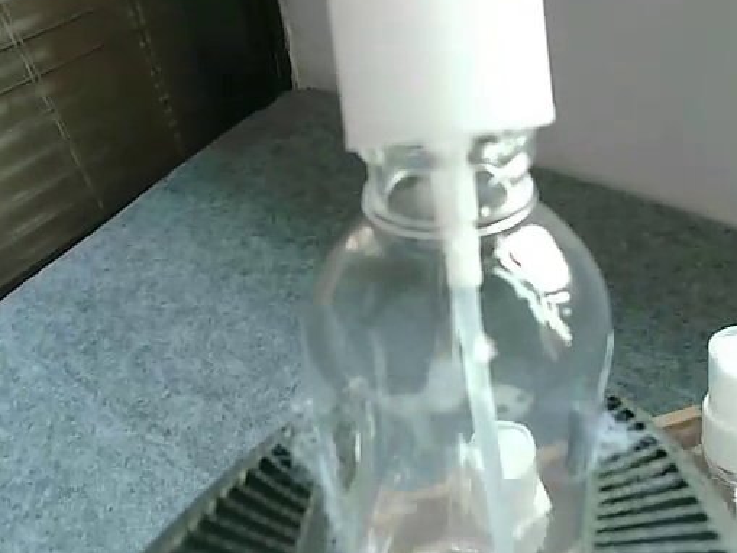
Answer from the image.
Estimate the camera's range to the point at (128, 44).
488 millimeters
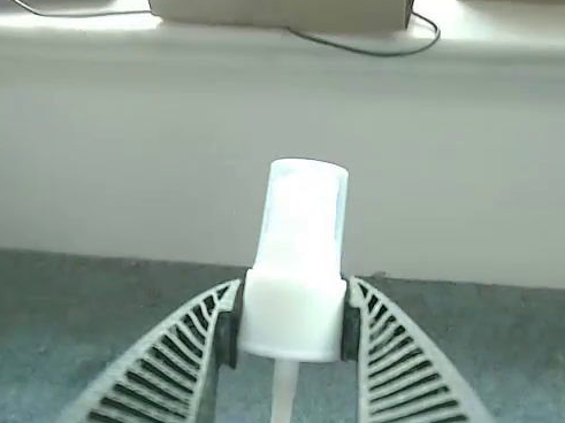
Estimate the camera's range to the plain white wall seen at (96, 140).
479 millimeters
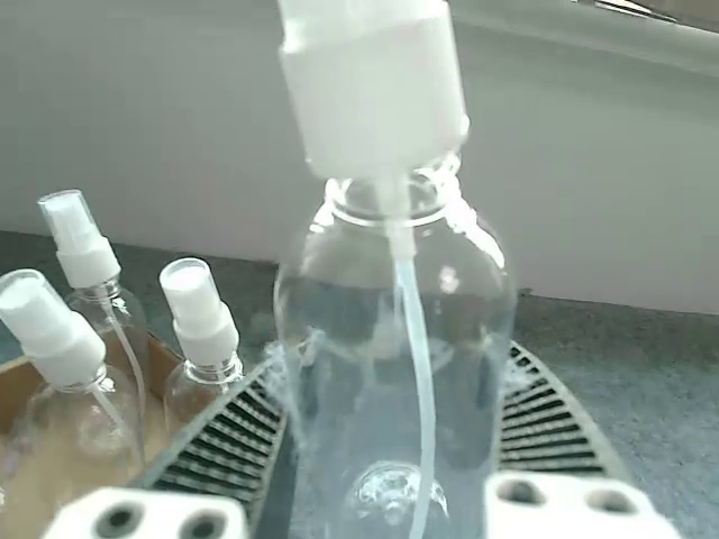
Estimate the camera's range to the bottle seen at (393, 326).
97 millimeters
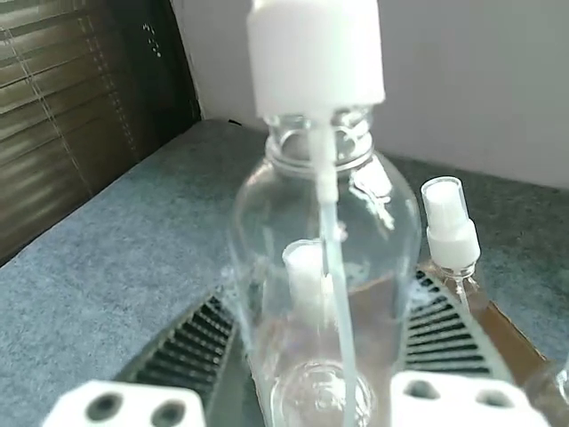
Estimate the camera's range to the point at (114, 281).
381 millimeters
